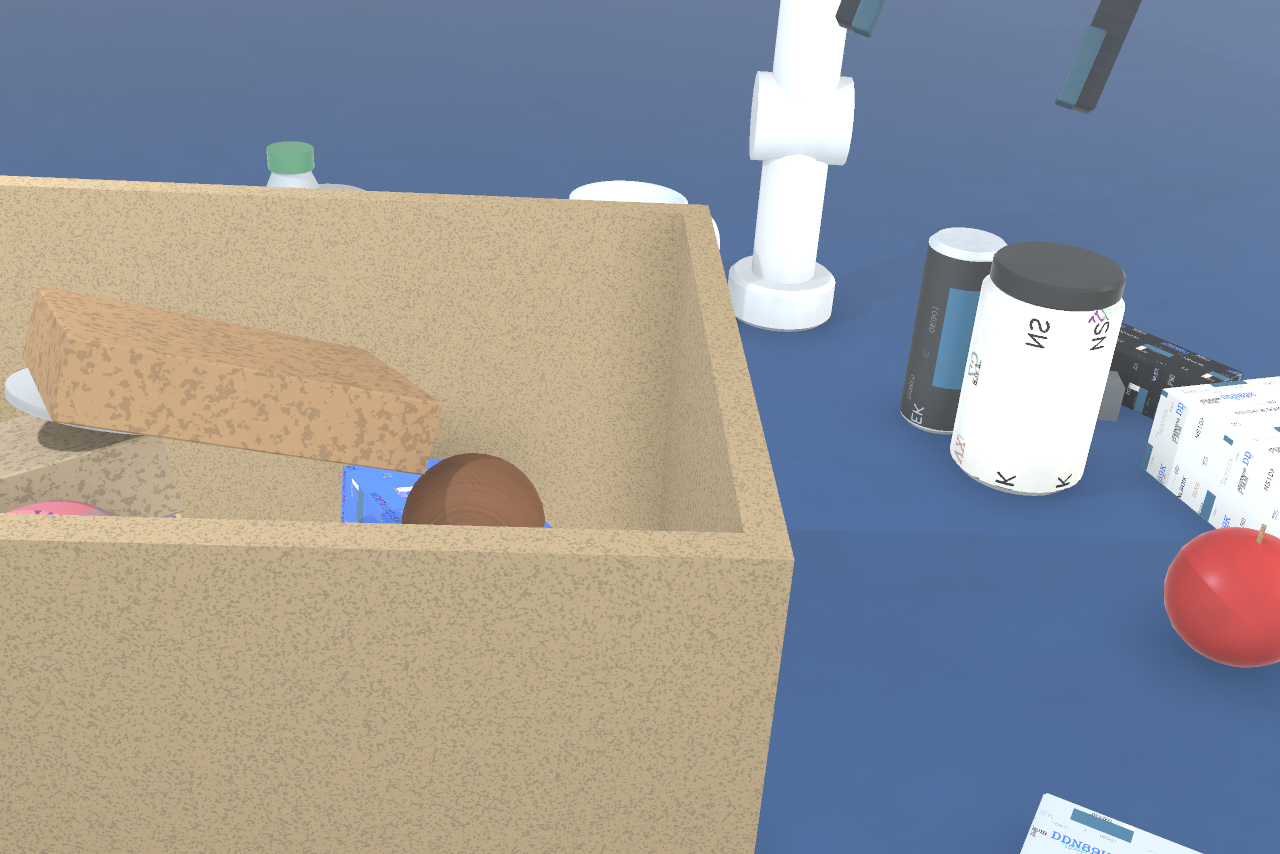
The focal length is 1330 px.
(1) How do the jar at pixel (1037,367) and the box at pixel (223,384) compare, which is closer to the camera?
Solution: the box
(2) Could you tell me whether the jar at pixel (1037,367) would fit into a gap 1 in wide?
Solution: no
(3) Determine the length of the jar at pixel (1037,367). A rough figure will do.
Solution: 6 in
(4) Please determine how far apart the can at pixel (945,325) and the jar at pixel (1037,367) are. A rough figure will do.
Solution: 3 in
